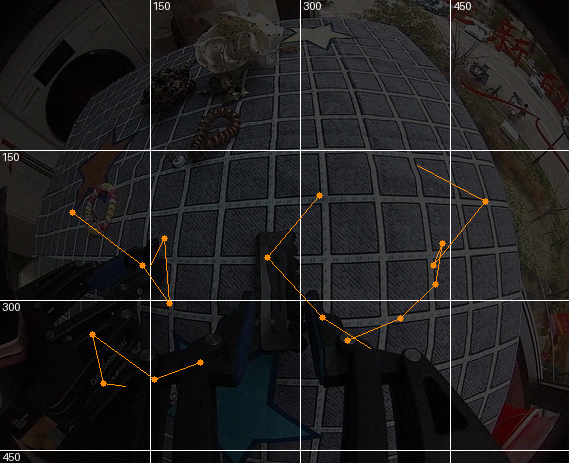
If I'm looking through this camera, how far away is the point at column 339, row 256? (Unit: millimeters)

Roughly 145 millimeters.

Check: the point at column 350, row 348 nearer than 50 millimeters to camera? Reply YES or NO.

NO.

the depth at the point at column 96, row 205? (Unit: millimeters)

Roughly 206 millimeters.

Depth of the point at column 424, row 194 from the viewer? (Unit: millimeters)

Roughly 143 millimeters.

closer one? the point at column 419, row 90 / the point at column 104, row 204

The point at column 419, row 90.

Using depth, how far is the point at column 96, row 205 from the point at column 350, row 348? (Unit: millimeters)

Roughly 307 millimeters.

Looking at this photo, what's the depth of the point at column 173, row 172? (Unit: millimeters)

Roughly 186 millimeters.

